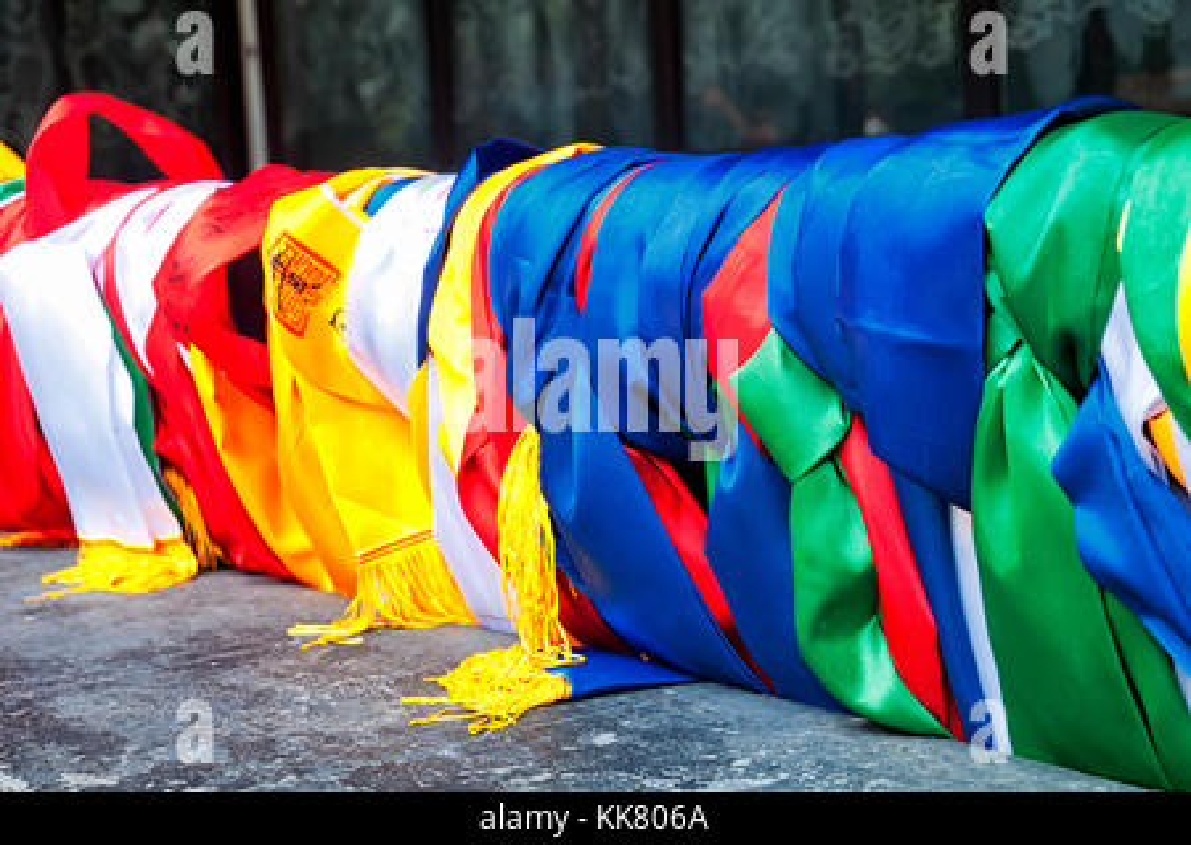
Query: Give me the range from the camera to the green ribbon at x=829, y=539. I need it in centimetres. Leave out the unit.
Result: 176.1
